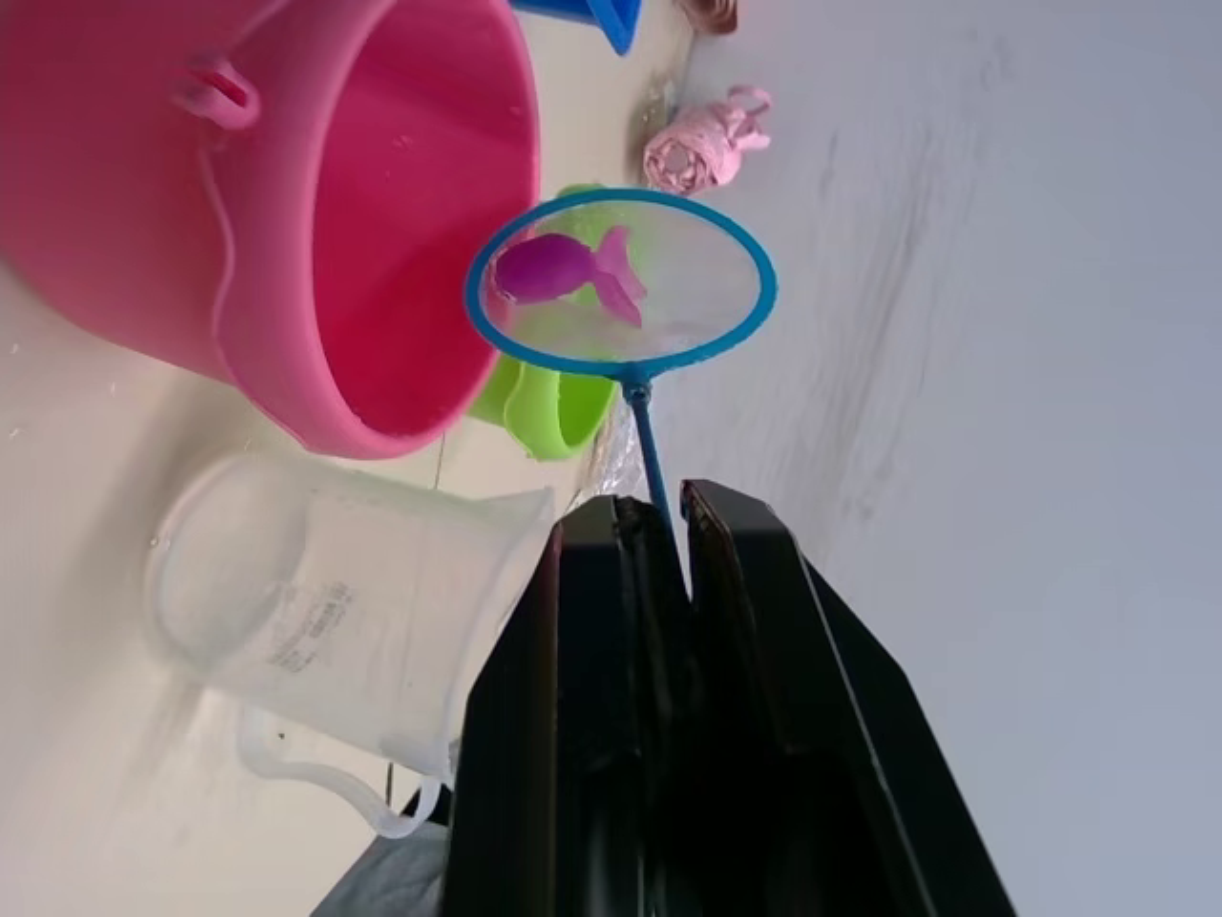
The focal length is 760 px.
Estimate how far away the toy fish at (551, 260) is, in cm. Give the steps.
True size ~ 3.4 cm
Endpoints: (505, 251), (637, 277)
Apparent size = sqrt((637 - 505)**2 + (277 - 251)**2) = 135 px
Distance from the camera = focal length * true size / apparent size = 760 * 3.4 / 135 = 19.1 cm
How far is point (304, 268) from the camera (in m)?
0.138
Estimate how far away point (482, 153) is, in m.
0.216
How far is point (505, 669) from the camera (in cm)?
6.5
